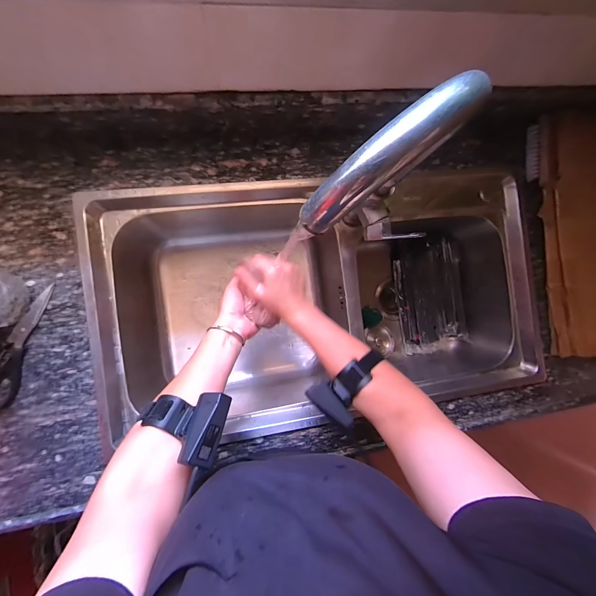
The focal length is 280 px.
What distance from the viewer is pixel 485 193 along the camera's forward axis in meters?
0.58

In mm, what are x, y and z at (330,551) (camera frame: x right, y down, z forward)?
(23, 181, 201)

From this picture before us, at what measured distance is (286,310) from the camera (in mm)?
416

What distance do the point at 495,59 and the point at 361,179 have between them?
0.70m

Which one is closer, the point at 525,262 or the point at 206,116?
the point at 206,116

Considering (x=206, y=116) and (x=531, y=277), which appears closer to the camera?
(x=206, y=116)

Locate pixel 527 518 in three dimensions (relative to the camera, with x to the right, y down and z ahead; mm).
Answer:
(156, 150, 191)

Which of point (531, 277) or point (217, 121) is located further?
point (531, 277)

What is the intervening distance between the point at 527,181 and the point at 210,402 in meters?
0.72

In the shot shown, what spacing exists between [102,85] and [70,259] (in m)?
0.25

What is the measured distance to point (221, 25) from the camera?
0.35m

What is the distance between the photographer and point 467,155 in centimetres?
54.8

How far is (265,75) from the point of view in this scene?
394mm

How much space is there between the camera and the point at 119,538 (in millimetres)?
211

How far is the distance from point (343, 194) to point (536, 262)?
0.59m

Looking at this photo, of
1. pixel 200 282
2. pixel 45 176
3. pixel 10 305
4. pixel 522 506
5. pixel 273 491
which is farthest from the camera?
pixel 200 282

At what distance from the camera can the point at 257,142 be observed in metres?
0.50

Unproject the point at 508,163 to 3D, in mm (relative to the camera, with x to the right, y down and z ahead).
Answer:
(419, -267, 560)

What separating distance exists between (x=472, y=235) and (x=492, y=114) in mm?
246

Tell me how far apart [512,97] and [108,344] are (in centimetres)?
80.6

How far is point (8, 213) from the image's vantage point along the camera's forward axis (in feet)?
1.42

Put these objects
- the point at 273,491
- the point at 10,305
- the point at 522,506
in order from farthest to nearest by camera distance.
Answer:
the point at 10,305 → the point at 273,491 → the point at 522,506

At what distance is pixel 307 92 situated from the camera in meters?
0.42
